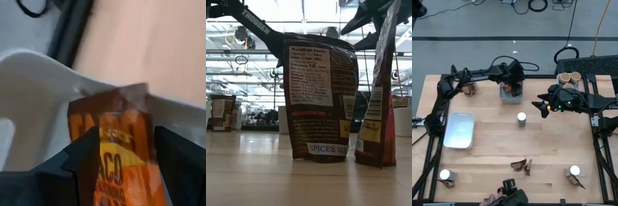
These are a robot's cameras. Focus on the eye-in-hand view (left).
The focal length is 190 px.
Please estimate the fingertips' distance from the orange packet located at x=122, y=154.
A) 2.4 centimeters
B) 1.1 centimeters
B)
